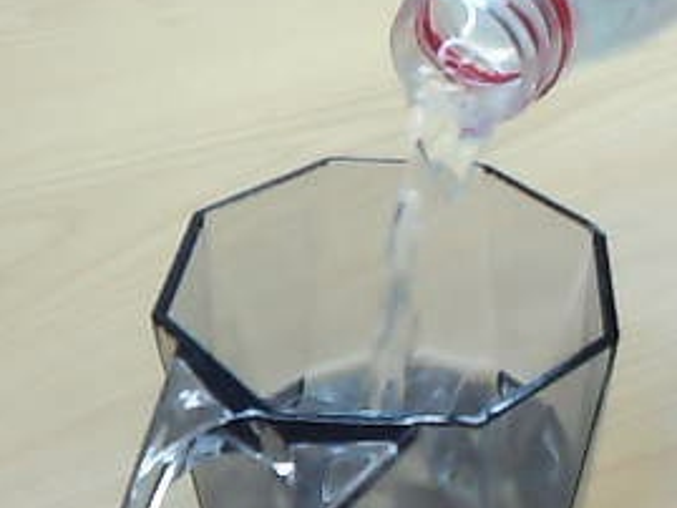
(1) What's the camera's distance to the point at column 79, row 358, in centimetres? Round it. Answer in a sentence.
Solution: Relative to the camera, the point at column 79, row 358 sits at a depth of 34 centimetres.
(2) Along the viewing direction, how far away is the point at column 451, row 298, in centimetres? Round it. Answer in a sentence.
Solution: The depth of the point at column 451, row 298 is 24 centimetres.
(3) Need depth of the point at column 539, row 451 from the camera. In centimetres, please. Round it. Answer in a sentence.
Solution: From the lens, the point at column 539, row 451 is about 18 centimetres away.
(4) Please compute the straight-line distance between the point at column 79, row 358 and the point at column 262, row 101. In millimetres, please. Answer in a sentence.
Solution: The vector from the point at column 79, row 358 to the point at column 262, row 101 has a length of 166 millimetres.
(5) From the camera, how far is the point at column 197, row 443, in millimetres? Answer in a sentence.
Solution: The point at column 197, row 443 is at a depth of 171 millimetres.
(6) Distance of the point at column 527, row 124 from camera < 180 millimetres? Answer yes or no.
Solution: No.
